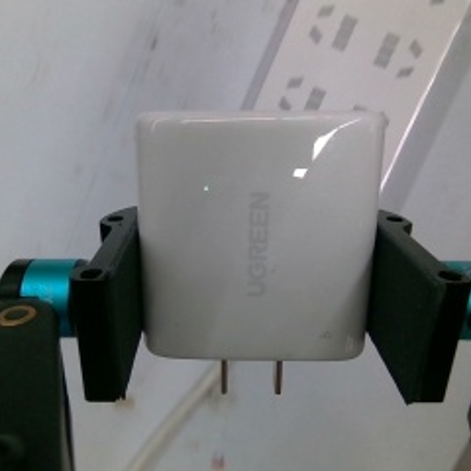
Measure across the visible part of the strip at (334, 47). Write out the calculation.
Physical span: about 8.7 cm
Opposite edges: (284, 24), (426, 91)
Span in pixels = sqrt((426 - 284)^2 + (91 - 24)^2) = 157 px
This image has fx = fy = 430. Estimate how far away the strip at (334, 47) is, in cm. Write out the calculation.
Distance from the camera = focal length * physical span / span in pixels = 430 * 8.7 / 157 = 23.8 cm
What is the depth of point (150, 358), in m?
0.291
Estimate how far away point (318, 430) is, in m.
0.289
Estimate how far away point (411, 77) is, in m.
0.235
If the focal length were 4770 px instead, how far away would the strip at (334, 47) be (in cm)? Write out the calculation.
Distance from the camera = focal length * physical span / span in pixels = 4770 * 8.7 / 157 = 264.3 cm
